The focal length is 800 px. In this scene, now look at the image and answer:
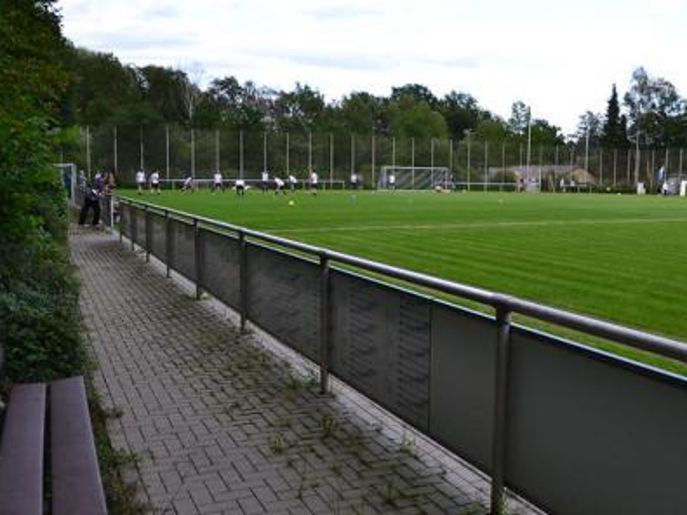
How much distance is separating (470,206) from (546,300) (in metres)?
28.7

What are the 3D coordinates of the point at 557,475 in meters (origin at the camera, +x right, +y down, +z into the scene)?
(0.98, 1.00, 3.57)

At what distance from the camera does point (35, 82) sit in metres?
6.85

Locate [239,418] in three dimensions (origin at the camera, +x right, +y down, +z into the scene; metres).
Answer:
(-0.74, 1.15, 5.77)

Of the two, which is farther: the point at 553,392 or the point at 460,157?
the point at 460,157

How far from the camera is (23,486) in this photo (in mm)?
3293

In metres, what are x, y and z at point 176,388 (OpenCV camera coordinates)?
(-1.35, 1.07, 6.60)

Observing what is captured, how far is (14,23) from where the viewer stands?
6.72 metres

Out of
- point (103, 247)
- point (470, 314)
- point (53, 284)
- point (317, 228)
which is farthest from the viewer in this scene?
point (317, 228)

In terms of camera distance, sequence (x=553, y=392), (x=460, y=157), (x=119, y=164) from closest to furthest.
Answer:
(x=553, y=392), (x=119, y=164), (x=460, y=157)

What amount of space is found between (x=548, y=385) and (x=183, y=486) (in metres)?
2.20

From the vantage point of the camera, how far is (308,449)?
5.11m

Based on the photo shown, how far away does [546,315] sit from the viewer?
3.67m

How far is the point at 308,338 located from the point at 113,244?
13119 mm

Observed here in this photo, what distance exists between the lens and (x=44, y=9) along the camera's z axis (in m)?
9.92

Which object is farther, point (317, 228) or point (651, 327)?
point (317, 228)

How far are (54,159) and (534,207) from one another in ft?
98.0

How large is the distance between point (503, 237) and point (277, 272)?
521 inches

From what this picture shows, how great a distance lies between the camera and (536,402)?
3658 mm

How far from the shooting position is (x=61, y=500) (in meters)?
3.22

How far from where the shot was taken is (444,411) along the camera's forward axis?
4535 mm

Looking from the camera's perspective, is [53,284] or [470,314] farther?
[53,284]

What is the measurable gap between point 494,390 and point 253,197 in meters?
42.5
